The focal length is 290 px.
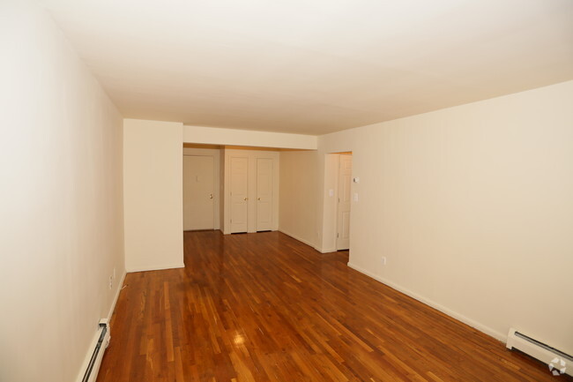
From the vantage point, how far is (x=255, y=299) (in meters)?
3.75

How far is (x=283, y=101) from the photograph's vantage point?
10.5 feet

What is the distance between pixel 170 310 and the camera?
3449 millimetres

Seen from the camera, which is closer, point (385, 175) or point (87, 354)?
point (87, 354)

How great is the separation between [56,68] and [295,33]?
4.69 feet

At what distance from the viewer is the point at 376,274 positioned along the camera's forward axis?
456 centimetres

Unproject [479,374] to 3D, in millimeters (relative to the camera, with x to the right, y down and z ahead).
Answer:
(1618, 1533, 2395)

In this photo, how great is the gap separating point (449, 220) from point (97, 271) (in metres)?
3.84

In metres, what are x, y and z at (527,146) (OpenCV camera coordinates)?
(2.28, -0.42, 2.71)

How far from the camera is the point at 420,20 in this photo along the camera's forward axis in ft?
4.96

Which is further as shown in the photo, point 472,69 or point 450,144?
point 450,144

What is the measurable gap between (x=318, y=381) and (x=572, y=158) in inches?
110

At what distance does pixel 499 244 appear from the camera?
9.63 ft

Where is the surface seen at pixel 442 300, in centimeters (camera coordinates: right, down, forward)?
(191, 134, 350)

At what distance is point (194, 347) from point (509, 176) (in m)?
3.48

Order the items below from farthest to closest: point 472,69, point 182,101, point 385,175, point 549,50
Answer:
point 385,175, point 182,101, point 472,69, point 549,50

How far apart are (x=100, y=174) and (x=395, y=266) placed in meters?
3.93

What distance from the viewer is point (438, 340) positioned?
2891 mm

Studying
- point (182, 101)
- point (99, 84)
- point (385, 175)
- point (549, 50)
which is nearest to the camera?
point (549, 50)

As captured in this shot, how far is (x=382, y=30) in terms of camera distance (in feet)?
5.30

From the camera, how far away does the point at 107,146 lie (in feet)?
10.6

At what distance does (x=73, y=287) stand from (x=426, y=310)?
12.0ft

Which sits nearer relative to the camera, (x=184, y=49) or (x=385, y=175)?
(x=184, y=49)
